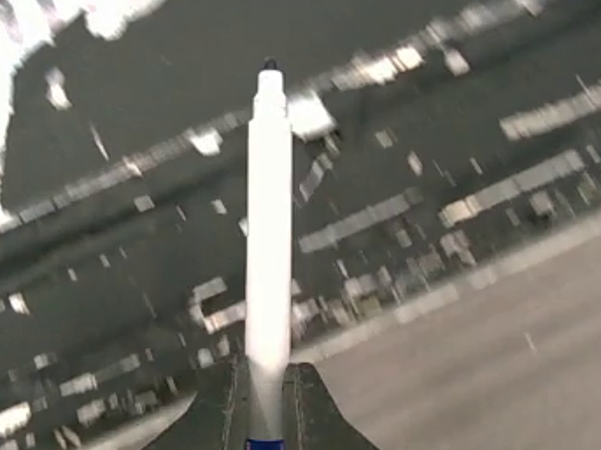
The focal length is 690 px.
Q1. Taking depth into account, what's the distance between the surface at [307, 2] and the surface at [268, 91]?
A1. 5.9 centimeters.

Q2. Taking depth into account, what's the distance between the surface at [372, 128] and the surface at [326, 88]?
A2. 1.8 centimeters.

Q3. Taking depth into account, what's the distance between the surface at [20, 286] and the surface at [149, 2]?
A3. 8.7 centimeters.

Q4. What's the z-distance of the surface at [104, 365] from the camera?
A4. 19.1 centimeters.

